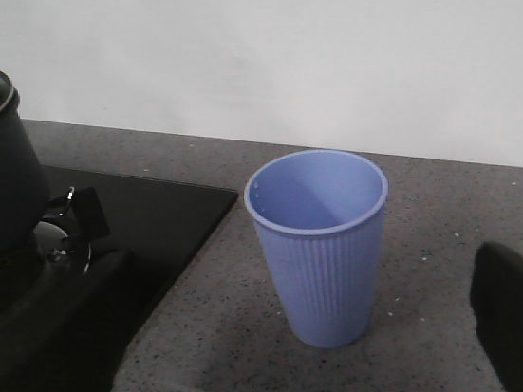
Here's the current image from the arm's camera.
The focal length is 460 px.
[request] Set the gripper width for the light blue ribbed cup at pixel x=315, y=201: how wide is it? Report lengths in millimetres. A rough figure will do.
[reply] about 69 millimetres
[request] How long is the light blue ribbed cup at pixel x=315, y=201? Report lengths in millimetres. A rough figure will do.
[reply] about 121 millimetres
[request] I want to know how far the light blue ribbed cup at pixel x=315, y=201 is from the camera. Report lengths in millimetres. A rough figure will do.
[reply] about 310 millimetres
